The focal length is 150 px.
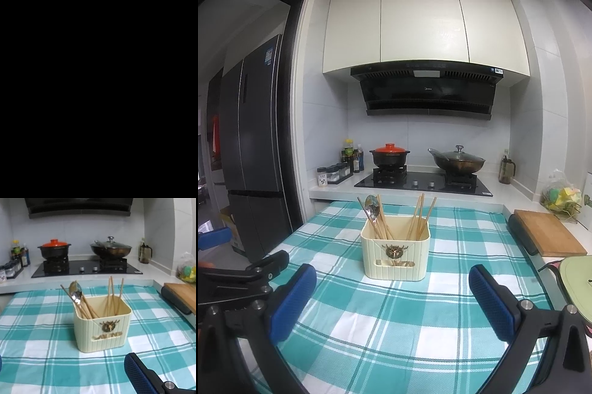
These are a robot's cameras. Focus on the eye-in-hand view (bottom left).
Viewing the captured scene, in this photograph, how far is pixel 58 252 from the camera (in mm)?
973

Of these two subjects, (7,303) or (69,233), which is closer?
(7,303)

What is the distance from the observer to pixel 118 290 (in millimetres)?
845

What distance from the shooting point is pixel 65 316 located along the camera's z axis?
1.933 ft

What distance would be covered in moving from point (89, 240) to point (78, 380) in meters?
1.20

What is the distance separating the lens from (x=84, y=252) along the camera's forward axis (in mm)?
1332

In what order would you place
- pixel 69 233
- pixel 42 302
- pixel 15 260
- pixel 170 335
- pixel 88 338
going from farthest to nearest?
pixel 69 233
pixel 15 260
pixel 42 302
pixel 170 335
pixel 88 338

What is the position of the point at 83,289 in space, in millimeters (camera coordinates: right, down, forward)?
(-84, -36, 824)

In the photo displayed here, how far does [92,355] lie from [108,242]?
88.4 cm

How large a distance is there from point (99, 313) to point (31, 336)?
25.6 centimetres

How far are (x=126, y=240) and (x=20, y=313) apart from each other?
1.16m

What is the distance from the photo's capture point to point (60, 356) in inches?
15.61

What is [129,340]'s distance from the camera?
1.586 ft

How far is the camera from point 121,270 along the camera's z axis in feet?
3.34

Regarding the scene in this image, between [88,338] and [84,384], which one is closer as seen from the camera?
[84,384]

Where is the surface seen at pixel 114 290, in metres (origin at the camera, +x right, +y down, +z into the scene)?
(0.094, -0.032, 0.839)

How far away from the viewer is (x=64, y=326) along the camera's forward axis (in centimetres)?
52.9

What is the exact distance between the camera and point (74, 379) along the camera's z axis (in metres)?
0.33

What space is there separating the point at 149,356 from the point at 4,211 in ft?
4.39

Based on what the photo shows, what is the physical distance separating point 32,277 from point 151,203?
118.6 cm

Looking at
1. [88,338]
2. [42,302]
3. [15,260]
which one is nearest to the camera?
[88,338]

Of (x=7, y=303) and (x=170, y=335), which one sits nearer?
(x=170, y=335)

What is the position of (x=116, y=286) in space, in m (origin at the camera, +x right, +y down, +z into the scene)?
(0.110, -0.058, 0.874)
